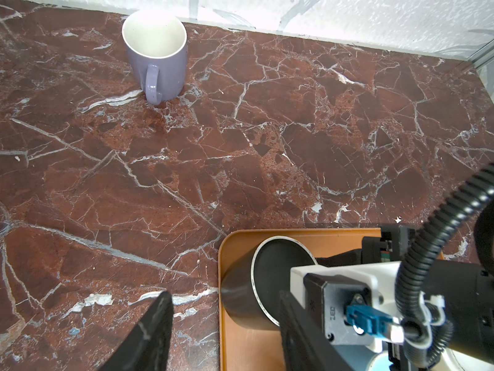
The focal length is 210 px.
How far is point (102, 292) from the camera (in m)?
0.259
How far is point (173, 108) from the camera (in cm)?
35.8
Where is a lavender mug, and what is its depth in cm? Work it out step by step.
Position in the image: (153, 32)
Edge pixels: (130, 62), (187, 47)
Apparent size = √((187 - 130)² + (62 - 47)²) = 59 px
Actual size ≈ 8.3 cm
Depth = focal length · actual size / apparent size = 210 · 8.3 / 59 = 29.5 cm
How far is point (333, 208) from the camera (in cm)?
35.4
